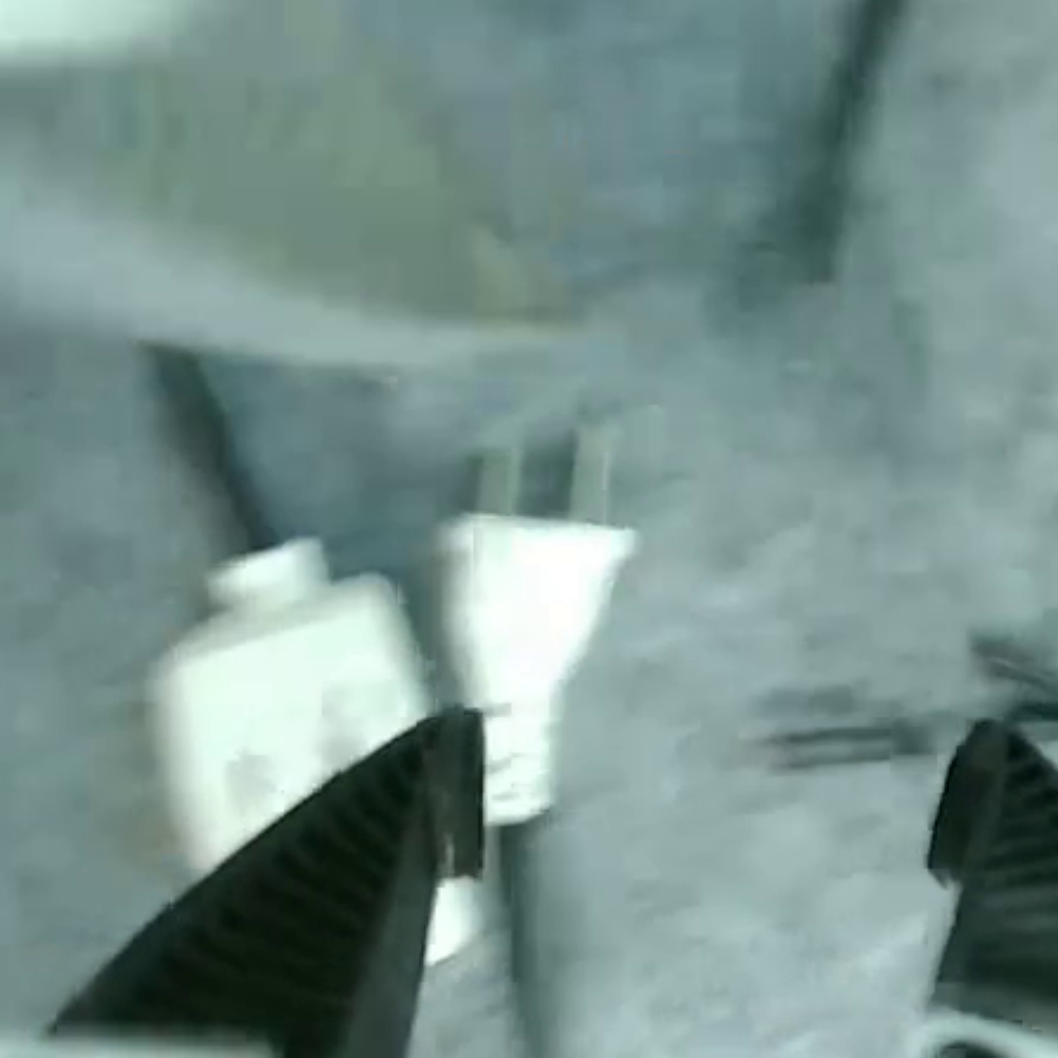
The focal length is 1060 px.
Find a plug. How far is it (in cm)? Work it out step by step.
Location: (531, 583)
Edges: (446, 627), (595, 627)
Size in pixels = 595 - 446 = 149 px
True size: about 2.1 cm
Depth = focal length * true size / size in pixels = 1060 * 2.1 / 149 = 14.9 cm
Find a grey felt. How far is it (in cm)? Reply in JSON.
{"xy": [1018, 429], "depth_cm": 14.8}
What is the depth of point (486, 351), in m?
0.137
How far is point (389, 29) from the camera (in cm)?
12.6
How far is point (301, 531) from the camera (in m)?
0.140
